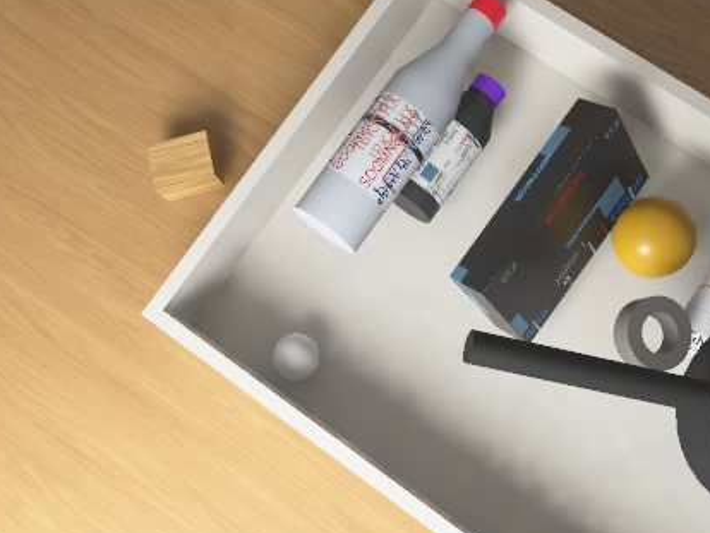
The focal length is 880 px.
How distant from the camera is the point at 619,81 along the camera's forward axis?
29.13 inches

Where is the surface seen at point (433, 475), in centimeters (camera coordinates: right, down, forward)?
(6.6, 17.7, 72.8)

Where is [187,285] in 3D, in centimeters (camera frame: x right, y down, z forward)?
(-13.8, 1.7, 73.5)

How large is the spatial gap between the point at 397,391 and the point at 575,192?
222mm

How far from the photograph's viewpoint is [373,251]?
2.568 feet

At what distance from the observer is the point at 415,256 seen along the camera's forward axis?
2.545 feet

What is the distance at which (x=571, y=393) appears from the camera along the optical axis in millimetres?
728

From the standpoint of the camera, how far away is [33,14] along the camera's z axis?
891mm

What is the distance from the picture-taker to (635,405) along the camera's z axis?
718 millimetres

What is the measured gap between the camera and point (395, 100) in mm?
698

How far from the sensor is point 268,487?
74.9 cm

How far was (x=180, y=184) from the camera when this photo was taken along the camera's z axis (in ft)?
2.60

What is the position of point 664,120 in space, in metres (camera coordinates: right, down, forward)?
(0.260, -0.122, 0.746)
